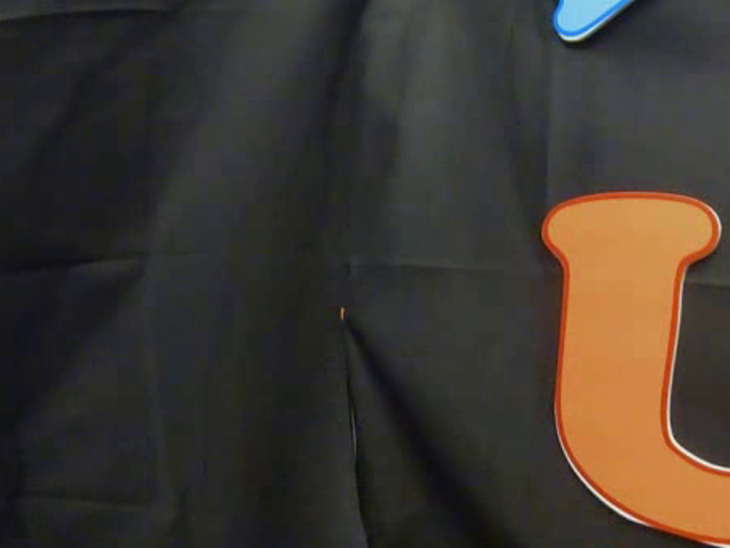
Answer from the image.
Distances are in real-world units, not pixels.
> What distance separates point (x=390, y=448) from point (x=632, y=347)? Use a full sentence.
The real-world distance between point (x=390, y=448) and point (x=632, y=347) is approximately 34.4 cm.
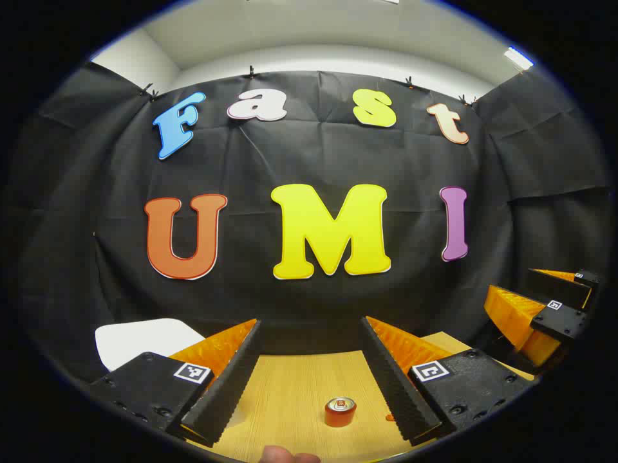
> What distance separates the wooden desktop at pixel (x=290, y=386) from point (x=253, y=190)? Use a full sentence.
The real-world distance between the wooden desktop at pixel (x=290, y=386) and point (x=253, y=190) is approximately 69.8 cm.
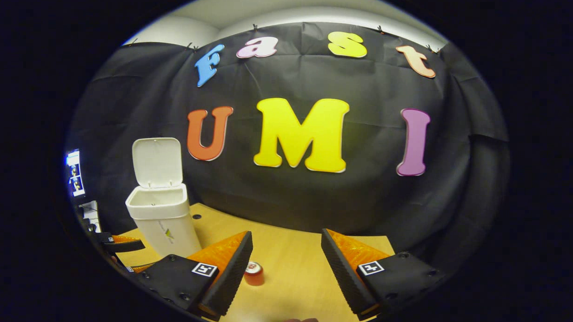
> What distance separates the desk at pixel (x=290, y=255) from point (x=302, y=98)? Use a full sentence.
The real-world distance between the desk at pixel (x=290, y=255) and point (x=302, y=98) is approximately 68.4 cm.
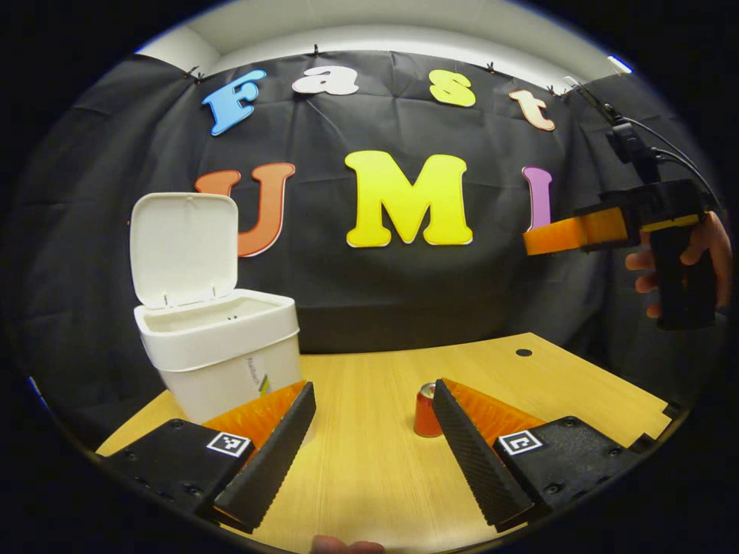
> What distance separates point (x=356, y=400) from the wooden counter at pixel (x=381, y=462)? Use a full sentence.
The real-world distance between point (x=356, y=400) and the wooden counter at pixel (x=381, y=462) is approximately 19.7 cm.
